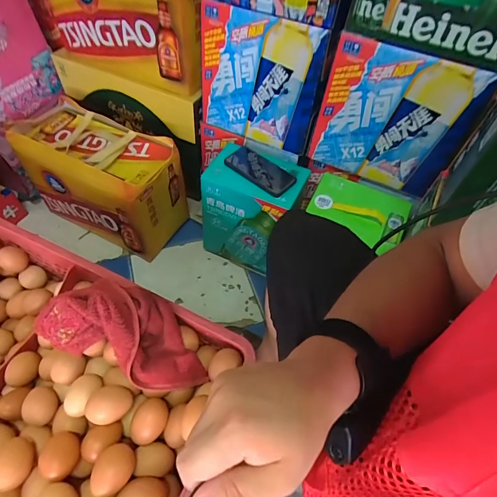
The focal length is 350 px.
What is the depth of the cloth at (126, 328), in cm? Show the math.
Opposite edges: (47, 304), (207, 379)
Actual span ~ 23.7 cm
Apparent span = sqrt((207 - 47)**2 + (379 - 304)**2) = 177 px
Depth = focal length * actual span / apparent span = 350 * 23.7 / 177 = 46.9 cm
